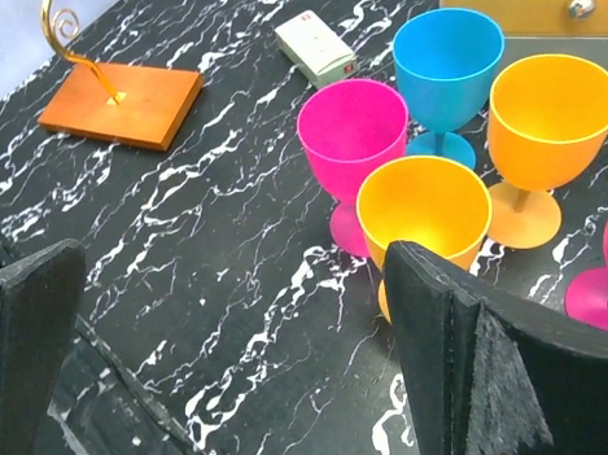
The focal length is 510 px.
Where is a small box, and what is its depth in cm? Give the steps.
Pixel: (314, 47)
Endpoints: (298, 66), (334, 34)
Span in pixels = sqrt((334 - 298)^2 + (66 - 34)^2) = 48 px
Real span: about 5.9 cm
Distance = focal length * real span / span in pixels = 510 * 5.9 / 48 = 62.7 cm
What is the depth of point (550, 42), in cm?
47.6
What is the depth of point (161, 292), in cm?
53.7
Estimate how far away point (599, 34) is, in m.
0.455
